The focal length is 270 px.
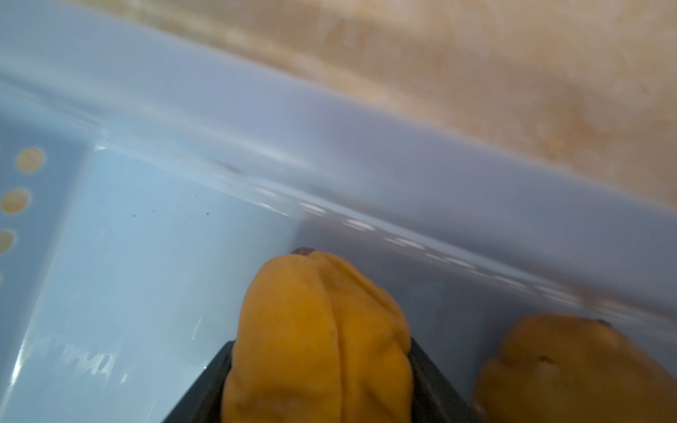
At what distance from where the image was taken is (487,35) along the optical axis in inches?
4.64

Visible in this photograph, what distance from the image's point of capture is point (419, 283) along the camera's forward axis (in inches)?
4.42

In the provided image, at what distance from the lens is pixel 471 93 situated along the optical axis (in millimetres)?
116

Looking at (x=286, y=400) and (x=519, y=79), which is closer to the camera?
(x=286, y=400)

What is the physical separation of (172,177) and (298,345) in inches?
3.23

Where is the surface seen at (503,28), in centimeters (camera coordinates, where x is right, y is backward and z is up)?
(7.0, -11.8, 7.4)

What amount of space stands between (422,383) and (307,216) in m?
0.064

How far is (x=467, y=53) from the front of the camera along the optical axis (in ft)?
0.383

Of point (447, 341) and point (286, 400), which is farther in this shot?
point (447, 341)

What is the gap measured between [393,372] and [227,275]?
0.070m

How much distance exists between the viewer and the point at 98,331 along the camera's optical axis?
10.3cm

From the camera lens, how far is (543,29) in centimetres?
11.9

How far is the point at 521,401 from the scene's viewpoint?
8.4cm

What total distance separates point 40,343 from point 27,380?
0.047 feet

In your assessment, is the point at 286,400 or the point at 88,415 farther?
the point at 88,415

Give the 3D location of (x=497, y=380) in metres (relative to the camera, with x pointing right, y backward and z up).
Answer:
(0.051, -0.093, -0.051)

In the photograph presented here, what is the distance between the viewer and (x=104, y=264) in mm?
103

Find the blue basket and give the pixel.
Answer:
(402, 171)
